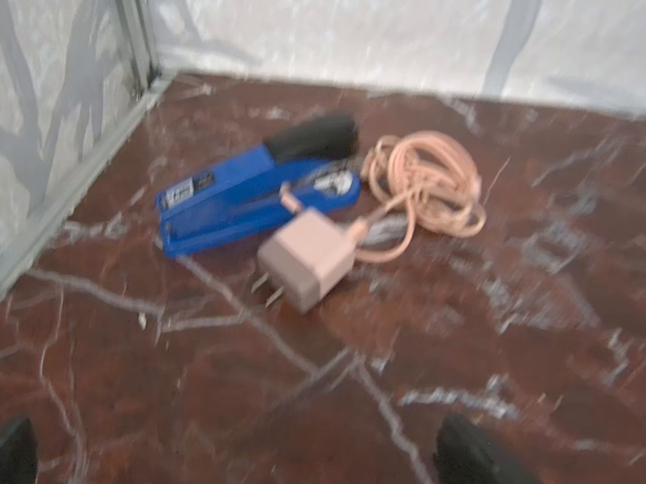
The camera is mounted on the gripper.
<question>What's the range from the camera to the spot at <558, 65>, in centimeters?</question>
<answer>I'd estimate 43.4 centimeters.</answer>
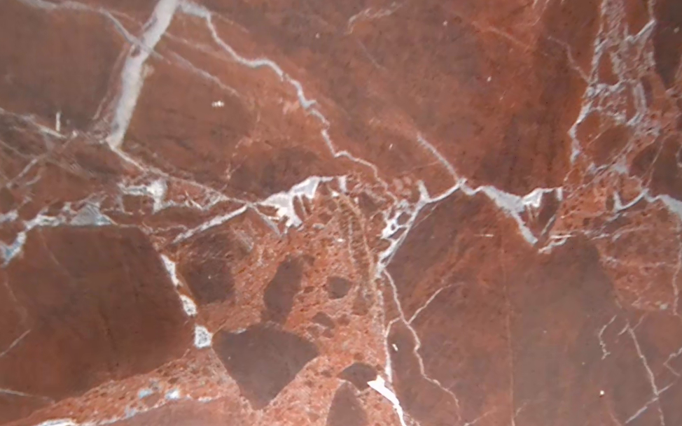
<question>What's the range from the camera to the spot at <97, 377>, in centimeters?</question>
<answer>I'd estimate 11.3 centimeters.</answer>
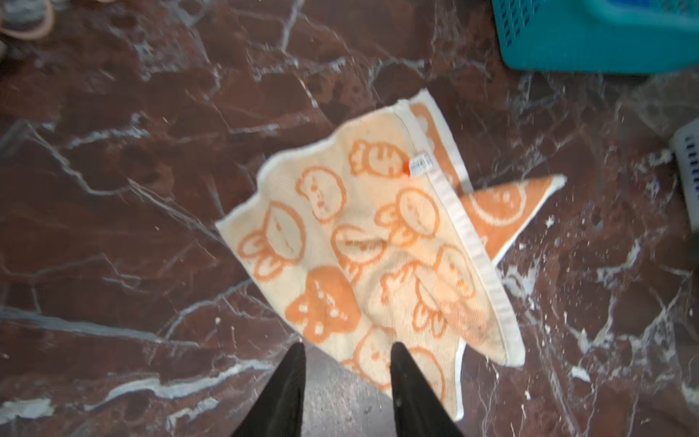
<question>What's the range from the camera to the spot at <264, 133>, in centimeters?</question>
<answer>I'd estimate 22.3 centimeters.</answer>
